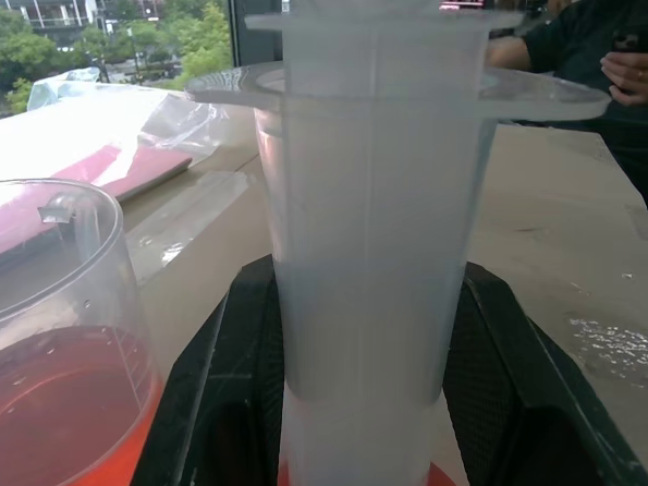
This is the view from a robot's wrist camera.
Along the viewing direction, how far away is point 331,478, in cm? 9.0 centimeters
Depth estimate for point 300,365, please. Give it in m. 0.081 meters
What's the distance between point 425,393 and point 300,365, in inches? 1.0 inches
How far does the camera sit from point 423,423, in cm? 8.4 centimeters
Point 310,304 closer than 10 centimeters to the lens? yep
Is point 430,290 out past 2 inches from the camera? yep
